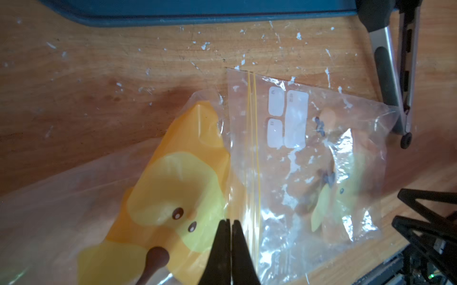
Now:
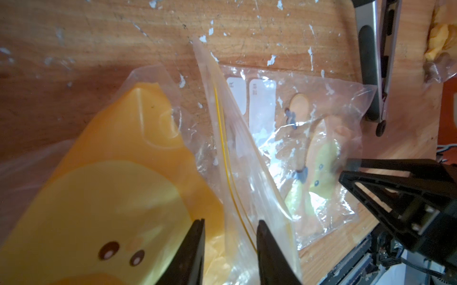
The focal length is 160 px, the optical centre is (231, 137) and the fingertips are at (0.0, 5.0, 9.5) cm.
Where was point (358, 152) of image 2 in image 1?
[382, 166]
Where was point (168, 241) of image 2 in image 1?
[209, 220]
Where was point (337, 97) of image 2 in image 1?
[362, 113]
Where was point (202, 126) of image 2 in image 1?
[234, 134]
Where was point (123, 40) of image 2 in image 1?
[183, 73]
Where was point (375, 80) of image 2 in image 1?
[394, 95]
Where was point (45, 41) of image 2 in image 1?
[139, 77]
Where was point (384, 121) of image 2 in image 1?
[409, 133]
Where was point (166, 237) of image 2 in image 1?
[209, 216]
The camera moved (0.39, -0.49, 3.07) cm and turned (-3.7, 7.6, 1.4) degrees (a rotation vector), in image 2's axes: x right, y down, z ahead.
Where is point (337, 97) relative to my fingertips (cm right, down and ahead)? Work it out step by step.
In image 1: (362, 113)
Lens distortion: small
Corrected for the turn = (362, 113) rotated by (3.7, -7.6, -1.4) degrees = (330, 102)
Disparity in x = 330 - 337 = -7 px, too small to triangulate
Estimated depth ~ 18.9 cm
Right of the camera ~ 12.5 cm
Down from the camera ~ -4.5 cm
From the fingertips = (right, down, depth) - fingertips = (12.5, -4.5, 18.9) - (0.0, 5.0, 9.5) = (12.5, -9.5, 9.4) cm
Would the fingertips close on that exact spot? no
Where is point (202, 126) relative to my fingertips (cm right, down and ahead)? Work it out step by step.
In image 1: (234, 134)
Lens distortion: small
Corrected for the turn = (234, 134) rotated by (3.7, -7.6, -1.4) degrees = (212, 124)
Disparity in x = 212 - 202 = 10 px
Pixels from centre = 212 - 231 = -19 px
Depth = (focal length * move right - pixels from centre * move ahead) / disparity = (160 * 0.39 - (-19) * 3.07) / 10 = (62.4 - (-58.33)) / 10 = 120.73 / 10 = 12.1 cm
Right of the camera = (x - centre x) * depth / focal length = (202 - 231) * 12.1 / 160 = -2.2 cm
Down from the camera = (y - centre y) * depth / focal length = (126 - 137) * 12.1 / 160 = -0.8 cm
From the fingertips = (right, down, depth) - fingertips = (-2.2, -0.8, 12.1) - (0.0, 5.0, 9.5) = (-2.2, -5.8, 2.6) cm
Would the fingertips close on that exact spot? no
